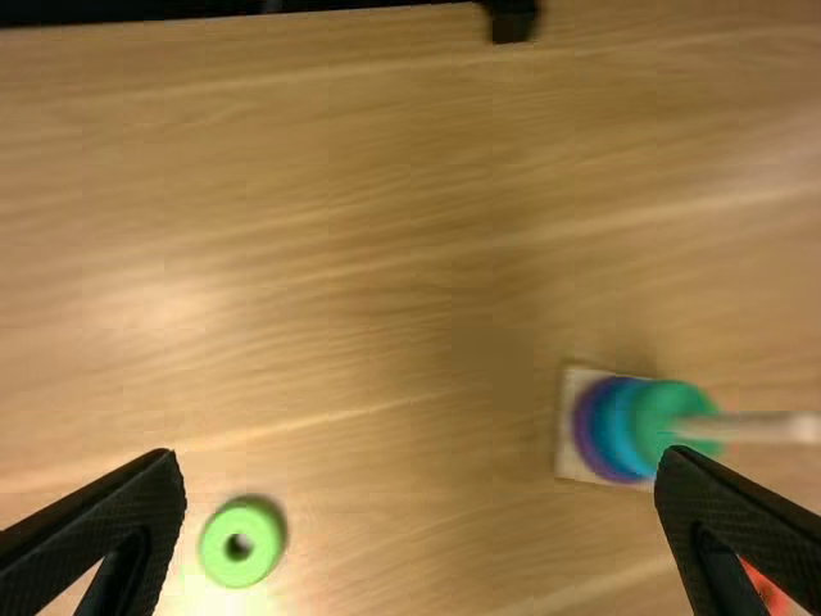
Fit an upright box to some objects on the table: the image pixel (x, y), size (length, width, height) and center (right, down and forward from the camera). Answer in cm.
1. green ring: [264, 528]; [5.1, 5.1, 2.1]; [-11.0, 15.5, 33.3] cm

